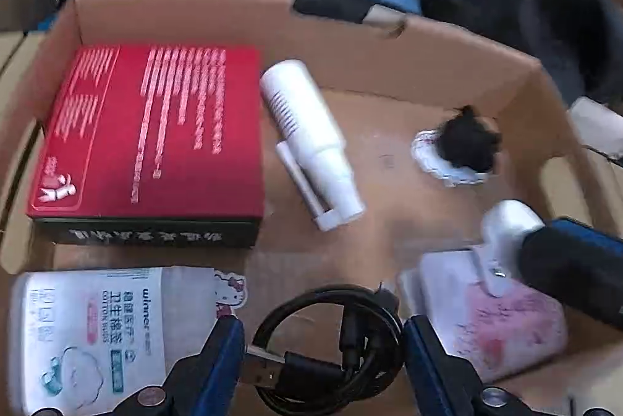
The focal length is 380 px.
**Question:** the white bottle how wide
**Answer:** 3.5 cm.

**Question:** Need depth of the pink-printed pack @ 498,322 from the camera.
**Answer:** 18.4 cm.

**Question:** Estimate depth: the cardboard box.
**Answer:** 24.1 cm.

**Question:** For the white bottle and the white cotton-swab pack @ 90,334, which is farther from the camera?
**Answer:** The white bottle.

